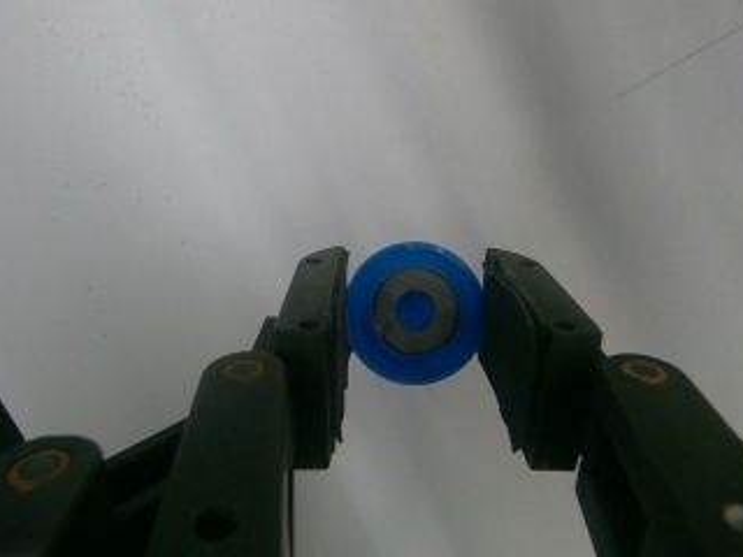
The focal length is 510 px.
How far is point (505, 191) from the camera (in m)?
0.15
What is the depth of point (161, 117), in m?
0.15
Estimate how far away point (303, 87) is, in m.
0.15
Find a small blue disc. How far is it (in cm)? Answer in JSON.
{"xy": [414, 291], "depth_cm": 8.9}
